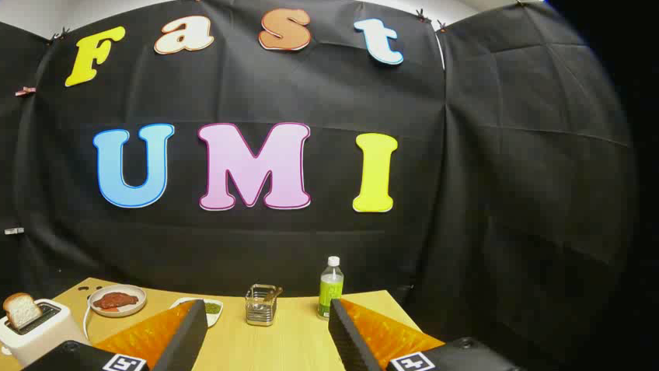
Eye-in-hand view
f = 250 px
Operator: Camera-to-counter at pixel (266, 362) range?
Robot: The counter at pixel (266, 362) has a depth from the camera of 42.4 centimeters.
Operator: dist the spot at (155, 113) to the spot at (299, 260)?
Robot: The actual distance between the spot at (155, 113) and the spot at (299, 260) is close to 79.1 centimeters.
Operator: Quick one: depth of the spot at (333, 203)?
Robot: Measured from the camera, the spot at (333, 203) is 87.4 centimeters away.
Operator: So how much further back is the spot at (430, 132) than the spot at (299, 260), then?
Robot: How much farther the spot at (430, 132) is than the spot at (299, 260) from the camera: 13.8 centimeters.
Operator: How far does the camera sit from the spot at (155, 113)?
Robot: From the look of it, the spot at (155, 113) is 71.0 centimeters from the camera.
Operator: Say whether the spot at (105, 277) is located less than 50 centimeters from the camera that shot this. Write 1 for yes and 0 for no.
Robot: 0
